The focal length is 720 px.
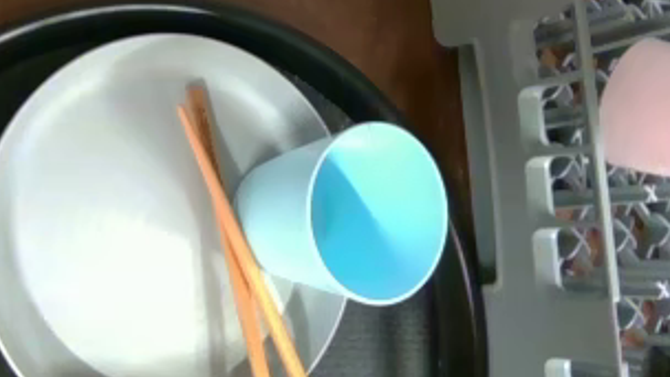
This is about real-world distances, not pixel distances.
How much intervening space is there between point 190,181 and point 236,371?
96 millimetres

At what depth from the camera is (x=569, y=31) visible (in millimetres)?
401

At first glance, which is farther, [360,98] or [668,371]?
[360,98]

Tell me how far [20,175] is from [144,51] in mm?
79

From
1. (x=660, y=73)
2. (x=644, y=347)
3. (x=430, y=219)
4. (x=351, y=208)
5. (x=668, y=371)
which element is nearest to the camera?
(x=668, y=371)

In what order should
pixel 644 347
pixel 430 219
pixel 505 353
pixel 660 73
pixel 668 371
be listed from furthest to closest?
pixel 644 347 > pixel 505 353 > pixel 660 73 > pixel 430 219 > pixel 668 371

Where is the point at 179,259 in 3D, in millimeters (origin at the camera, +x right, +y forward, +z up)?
(-76, 345, -34)

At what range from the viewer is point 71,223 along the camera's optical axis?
0.316 meters

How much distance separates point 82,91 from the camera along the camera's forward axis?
1.037 ft

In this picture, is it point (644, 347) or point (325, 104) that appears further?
point (644, 347)

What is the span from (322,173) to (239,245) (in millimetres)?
54

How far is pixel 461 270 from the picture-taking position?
1.415 feet

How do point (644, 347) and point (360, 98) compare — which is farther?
point (644, 347)

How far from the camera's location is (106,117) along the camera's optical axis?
1.074ft

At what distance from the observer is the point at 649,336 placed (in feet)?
1.766

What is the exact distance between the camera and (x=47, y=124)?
30.7 centimetres

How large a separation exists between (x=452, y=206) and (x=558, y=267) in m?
0.069

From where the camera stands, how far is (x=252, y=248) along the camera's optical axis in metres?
0.343

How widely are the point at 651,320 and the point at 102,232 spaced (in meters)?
0.413

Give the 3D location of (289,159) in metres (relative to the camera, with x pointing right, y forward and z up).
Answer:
(-0.021, 0.325, 0.013)

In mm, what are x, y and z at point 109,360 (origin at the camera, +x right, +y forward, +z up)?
(-102, 323, -77)

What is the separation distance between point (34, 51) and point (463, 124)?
27.2 cm

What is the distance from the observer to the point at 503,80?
1.382 feet
